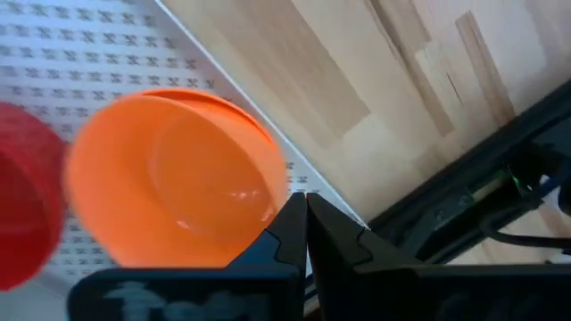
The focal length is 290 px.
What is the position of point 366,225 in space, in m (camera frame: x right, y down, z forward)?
(0.070, 0.057, 0.246)

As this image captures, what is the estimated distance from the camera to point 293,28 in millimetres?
176

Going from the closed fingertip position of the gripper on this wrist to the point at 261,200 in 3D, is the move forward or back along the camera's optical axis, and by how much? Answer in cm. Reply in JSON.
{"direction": "forward", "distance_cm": 8.1}

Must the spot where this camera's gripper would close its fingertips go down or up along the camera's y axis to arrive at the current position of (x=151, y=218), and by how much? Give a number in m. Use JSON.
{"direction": "down", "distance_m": 0.020}

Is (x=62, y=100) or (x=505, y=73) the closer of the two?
(x=62, y=100)

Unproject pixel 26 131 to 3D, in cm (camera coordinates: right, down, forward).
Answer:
(-14.4, -1.5, 16.0)

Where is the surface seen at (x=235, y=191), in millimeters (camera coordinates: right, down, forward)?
(-32, 22, 193)

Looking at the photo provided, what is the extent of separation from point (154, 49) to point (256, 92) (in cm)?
6.5

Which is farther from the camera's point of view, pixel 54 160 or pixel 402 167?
pixel 402 167

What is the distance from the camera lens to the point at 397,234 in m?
0.229

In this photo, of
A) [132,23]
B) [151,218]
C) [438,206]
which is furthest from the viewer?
[438,206]

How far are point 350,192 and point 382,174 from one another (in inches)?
1.13

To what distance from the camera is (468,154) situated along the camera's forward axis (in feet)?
0.740

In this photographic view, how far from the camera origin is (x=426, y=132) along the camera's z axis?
8.54 inches

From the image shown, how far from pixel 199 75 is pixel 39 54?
0.089 m

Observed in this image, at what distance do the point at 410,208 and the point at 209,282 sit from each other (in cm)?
22.7

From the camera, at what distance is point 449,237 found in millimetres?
243

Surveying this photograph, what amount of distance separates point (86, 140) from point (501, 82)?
0.875 ft

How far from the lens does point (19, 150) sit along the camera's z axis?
0.146 metres

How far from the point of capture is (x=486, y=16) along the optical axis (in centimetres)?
18.5

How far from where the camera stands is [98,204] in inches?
6.34

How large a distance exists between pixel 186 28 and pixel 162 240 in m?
0.131

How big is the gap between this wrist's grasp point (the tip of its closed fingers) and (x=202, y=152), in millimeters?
99

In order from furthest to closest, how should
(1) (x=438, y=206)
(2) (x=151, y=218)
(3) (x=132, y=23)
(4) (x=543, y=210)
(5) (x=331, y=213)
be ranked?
(4) (x=543, y=210)
(1) (x=438, y=206)
(2) (x=151, y=218)
(3) (x=132, y=23)
(5) (x=331, y=213)

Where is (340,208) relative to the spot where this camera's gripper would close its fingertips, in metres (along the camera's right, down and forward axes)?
(0.035, 0.022, 0.126)

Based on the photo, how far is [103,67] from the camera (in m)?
0.170
